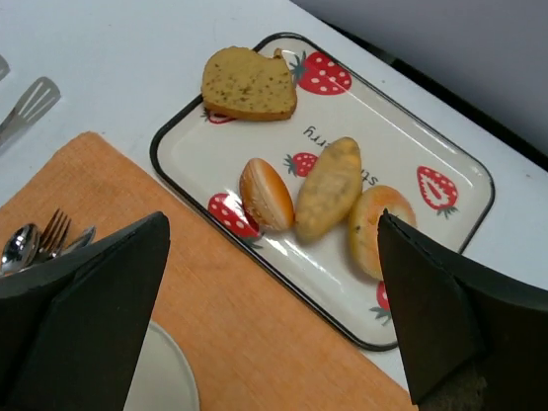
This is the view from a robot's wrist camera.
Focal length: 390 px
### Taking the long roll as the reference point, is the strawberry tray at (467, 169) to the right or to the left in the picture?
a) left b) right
b) right

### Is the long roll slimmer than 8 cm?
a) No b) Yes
b) Yes

